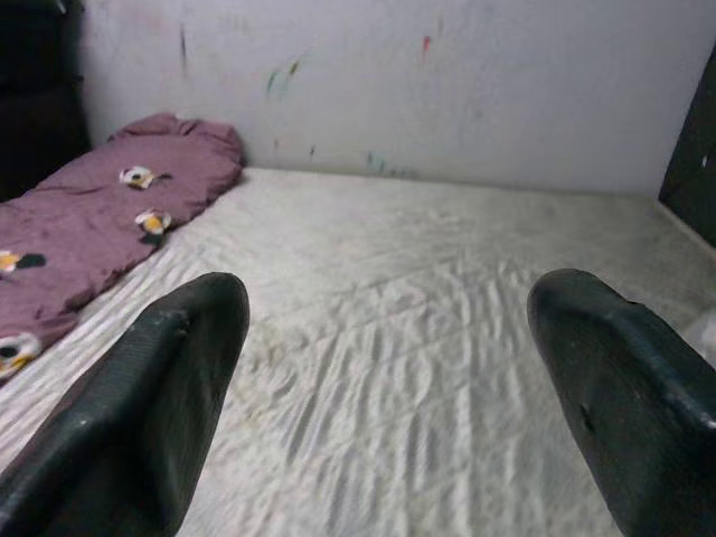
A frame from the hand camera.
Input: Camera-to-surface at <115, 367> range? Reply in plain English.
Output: From the viewpoint of this photo, the surface at <115, 367> is 2.5 in away.
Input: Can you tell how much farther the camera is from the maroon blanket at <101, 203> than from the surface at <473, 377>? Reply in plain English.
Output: Subtracting the depth of the surface at <473, 377> from that of the maroon blanket at <101, 203> gives 17.4 in.
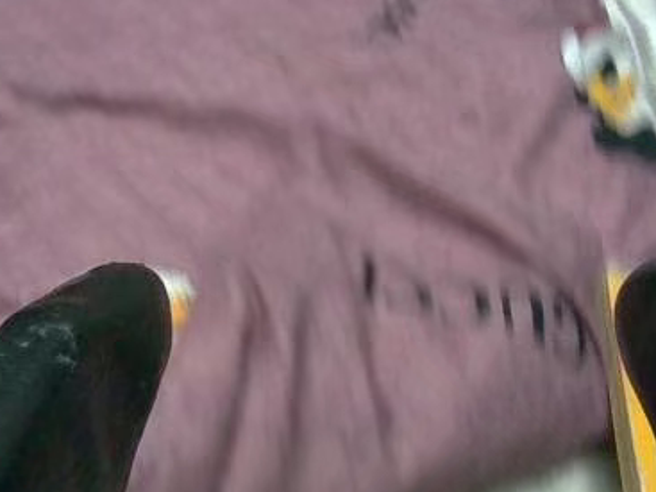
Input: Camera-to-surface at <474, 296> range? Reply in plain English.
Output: From the viewpoint of this photo, the surface at <474, 296> is 10.6 in away.
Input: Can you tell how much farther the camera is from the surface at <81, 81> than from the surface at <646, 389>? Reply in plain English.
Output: Subtracting the depth of the surface at <646, 389> from that of the surface at <81, 81> gives 12.6 in.
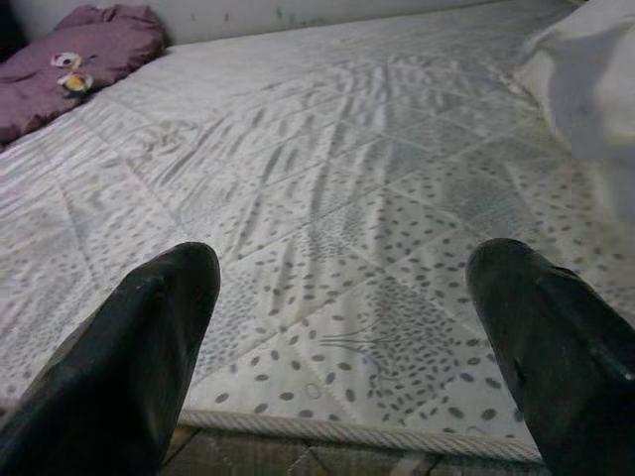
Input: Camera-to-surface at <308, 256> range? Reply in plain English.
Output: From the viewpoint of this photo, the surface at <308, 256> is 14.1 in away.
